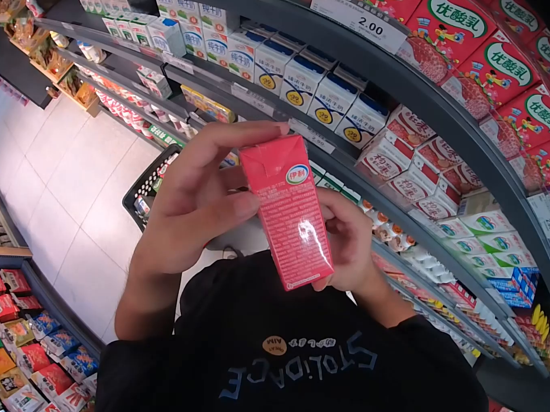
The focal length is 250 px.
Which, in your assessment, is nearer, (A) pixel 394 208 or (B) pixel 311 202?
(B) pixel 311 202

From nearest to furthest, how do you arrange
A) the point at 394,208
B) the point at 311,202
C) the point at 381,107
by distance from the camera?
the point at 311,202
the point at 381,107
the point at 394,208

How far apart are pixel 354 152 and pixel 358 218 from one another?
0.940 ft

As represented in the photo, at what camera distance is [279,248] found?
16.3 cm

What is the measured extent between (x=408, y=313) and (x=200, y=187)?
0.359 meters

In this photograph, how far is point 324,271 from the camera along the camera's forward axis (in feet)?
0.581

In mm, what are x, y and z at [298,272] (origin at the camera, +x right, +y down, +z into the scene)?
(17, 48, 172)

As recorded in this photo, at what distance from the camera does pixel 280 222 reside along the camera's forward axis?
158mm

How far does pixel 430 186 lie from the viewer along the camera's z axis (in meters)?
0.362

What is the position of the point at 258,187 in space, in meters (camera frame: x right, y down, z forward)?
(-0.010, -0.012, 0.151)

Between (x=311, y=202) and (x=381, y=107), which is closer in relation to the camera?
(x=311, y=202)

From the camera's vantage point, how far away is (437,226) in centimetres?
41.8

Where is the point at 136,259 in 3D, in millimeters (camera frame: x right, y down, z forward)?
(-120, 46, 187)

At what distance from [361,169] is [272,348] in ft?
1.177

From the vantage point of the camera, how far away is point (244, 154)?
0.145 metres

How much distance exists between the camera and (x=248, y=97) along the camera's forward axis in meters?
0.453

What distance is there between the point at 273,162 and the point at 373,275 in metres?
0.189

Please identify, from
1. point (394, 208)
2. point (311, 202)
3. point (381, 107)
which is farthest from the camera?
point (394, 208)

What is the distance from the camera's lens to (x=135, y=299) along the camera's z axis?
0.724ft

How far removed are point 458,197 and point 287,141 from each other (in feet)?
1.315

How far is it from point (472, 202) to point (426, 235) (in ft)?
0.557

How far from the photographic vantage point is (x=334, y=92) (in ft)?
1.240
